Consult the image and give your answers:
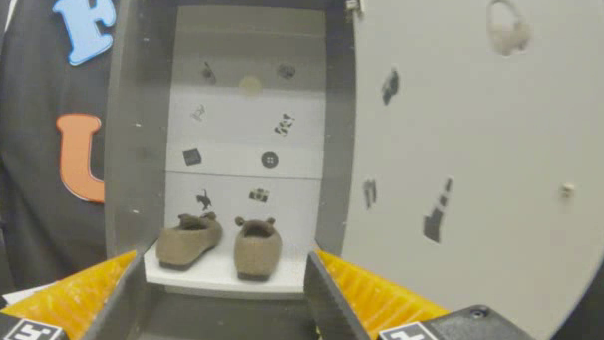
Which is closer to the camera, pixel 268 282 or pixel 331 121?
pixel 268 282

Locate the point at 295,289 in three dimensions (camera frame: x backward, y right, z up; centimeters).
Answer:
(-48.9, 0.0, -22.3)

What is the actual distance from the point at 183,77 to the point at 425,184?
1.876 ft

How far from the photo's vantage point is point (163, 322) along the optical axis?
0.57 m

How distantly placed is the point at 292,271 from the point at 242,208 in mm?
216

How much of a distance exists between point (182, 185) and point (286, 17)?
509 millimetres

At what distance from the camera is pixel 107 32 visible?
78.5 centimetres

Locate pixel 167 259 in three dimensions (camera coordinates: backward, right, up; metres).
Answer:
(-0.474, -0.208, -0.175)

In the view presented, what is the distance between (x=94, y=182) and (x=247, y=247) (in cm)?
61.1

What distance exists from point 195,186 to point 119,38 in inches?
15.66

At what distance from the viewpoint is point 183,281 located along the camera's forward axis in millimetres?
458

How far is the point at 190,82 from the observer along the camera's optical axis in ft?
2.14

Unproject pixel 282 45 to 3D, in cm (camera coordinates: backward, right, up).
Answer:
(-68.1, -3.5, 32.3)

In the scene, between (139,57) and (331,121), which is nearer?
(139,57)

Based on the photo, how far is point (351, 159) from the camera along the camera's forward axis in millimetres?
524

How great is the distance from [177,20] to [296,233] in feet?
2.08

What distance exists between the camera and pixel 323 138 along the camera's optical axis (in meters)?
0.71

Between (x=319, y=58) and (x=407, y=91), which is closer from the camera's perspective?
(x=407, y=91)

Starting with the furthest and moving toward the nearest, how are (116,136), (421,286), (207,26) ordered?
(207,26) > (116,136) > (421,286)

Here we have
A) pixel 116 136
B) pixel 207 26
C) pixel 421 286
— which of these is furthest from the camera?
pixel 207 26

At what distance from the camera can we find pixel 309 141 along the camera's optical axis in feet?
2.33

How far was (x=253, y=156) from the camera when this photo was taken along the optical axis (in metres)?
0.69

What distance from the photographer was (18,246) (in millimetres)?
747
